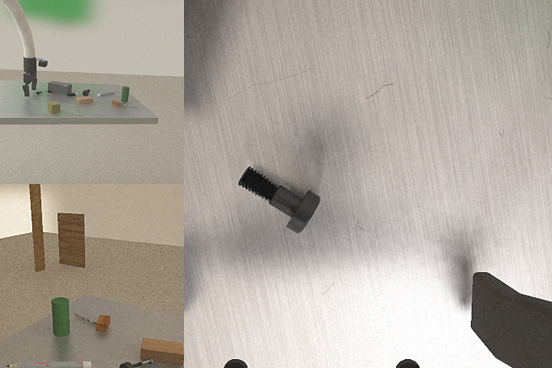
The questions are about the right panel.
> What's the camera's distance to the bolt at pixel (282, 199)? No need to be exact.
Along the camera's viewing axis, the bolt at pixel (282, 199) is 12 centimeters out.
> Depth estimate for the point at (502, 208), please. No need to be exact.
The image puts the point at (502, 208) at a depth of 15 centimeters.
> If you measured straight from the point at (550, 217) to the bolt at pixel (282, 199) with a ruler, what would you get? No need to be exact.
The point at (550, 217) and the bolt at pixel (282, 199) are 10 centimeters apart.
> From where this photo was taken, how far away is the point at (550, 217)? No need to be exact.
In this image, the depth of the point at (550, 217) is roughly 15 centimeters.
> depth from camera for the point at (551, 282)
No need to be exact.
The scene depth at the point at (551, 282) is 15 centimeters.
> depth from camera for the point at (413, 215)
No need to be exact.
Seen from the camera, the point at (413, 215) lies at a depth of 14 centimeters.
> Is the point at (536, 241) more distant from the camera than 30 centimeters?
no
